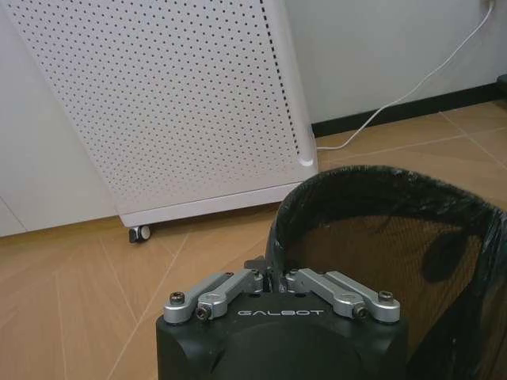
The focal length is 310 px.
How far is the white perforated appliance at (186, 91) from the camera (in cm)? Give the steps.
Actual size: about 55.1 cm
Edges: (66, 114), (297, 71)
Size in the image = sqrt((297 - 66)^2 + (114 - 71)^2) = 235 px
Depth = focal length * actual size / size in the image = 310 * 55.1 / 235 = 72.7 cm
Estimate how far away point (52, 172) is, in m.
0.896
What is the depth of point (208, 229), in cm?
87.2
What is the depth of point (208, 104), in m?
0.677
